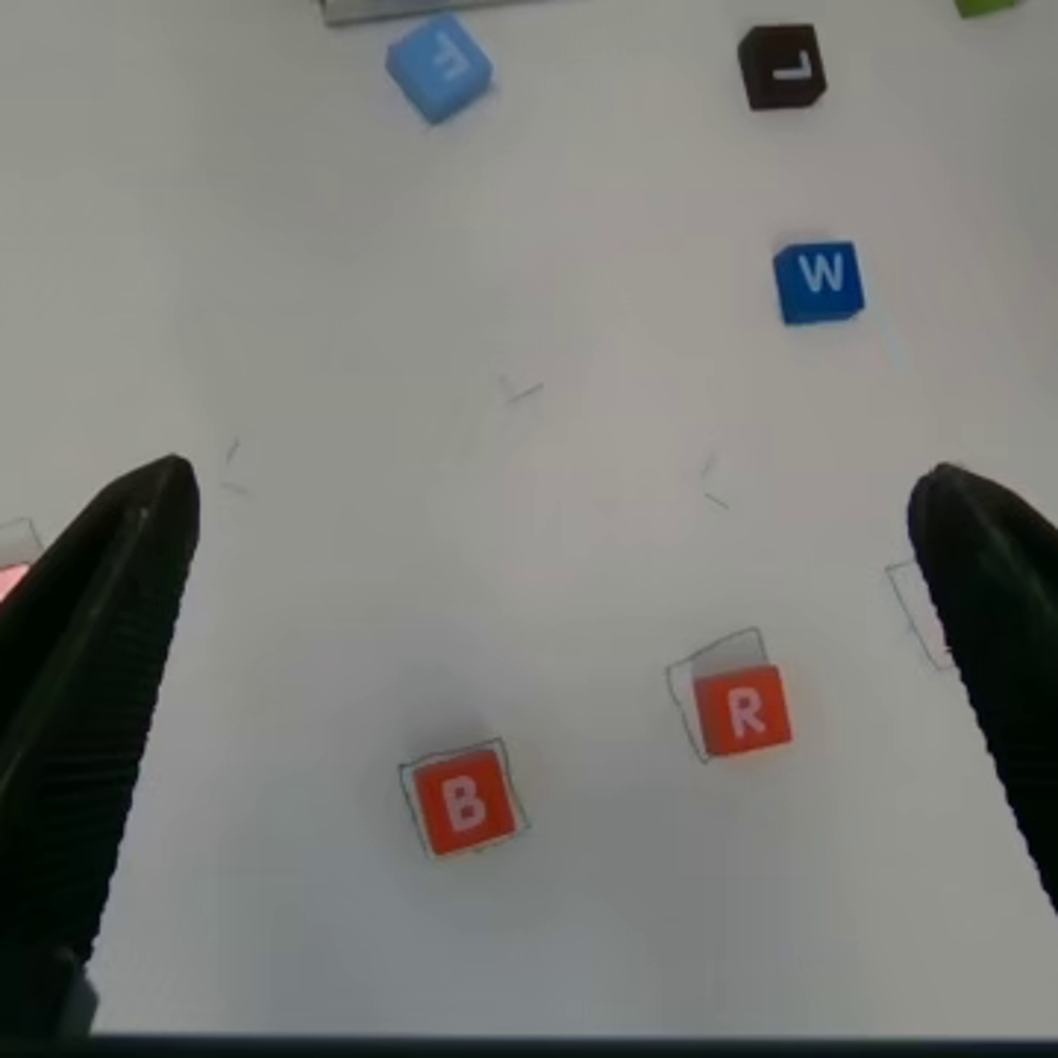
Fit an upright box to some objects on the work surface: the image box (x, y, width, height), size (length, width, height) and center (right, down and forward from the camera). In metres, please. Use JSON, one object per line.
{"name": "red letter block", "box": [694, 664, 97, 91], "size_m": [0.032, 0.030, 0.016], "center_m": [0.079, 0.069, 0.368]}
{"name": "blue letter block", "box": [776, 244, 91, 82], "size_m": [0.033, 0.030, 0.017], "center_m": [0.118, -0.099, 0.398]}

